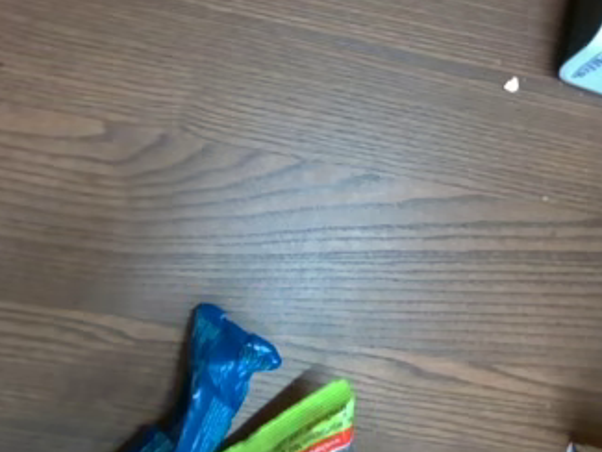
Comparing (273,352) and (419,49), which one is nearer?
(273,352)

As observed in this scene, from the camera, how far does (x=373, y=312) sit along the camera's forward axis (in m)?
0.411

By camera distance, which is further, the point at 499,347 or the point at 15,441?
the point at 499,347

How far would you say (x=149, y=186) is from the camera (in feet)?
1.283

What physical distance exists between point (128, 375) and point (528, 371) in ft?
0.917

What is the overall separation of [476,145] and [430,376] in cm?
16.8

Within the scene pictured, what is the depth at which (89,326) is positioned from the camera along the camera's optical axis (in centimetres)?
37.6

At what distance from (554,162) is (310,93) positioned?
0.616 ft

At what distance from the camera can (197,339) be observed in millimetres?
367

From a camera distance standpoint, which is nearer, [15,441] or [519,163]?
[15,441]

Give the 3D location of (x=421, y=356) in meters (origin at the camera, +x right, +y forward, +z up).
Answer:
(0.084, 0.415, -0.091)

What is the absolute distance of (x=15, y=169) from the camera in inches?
14.84

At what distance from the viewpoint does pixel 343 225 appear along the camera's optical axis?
1.355 ft

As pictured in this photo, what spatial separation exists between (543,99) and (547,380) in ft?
0.677

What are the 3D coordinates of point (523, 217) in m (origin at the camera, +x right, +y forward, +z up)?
(0.161, 0.438, 0.006)

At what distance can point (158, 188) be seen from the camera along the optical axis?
15.44 inches

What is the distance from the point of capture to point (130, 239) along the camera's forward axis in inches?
15.19

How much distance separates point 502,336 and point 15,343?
328 millimetres

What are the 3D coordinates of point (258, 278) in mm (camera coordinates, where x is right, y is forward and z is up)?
(-28, 399, -35)

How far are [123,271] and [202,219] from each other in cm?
6.1

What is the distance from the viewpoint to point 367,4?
43.0 cm
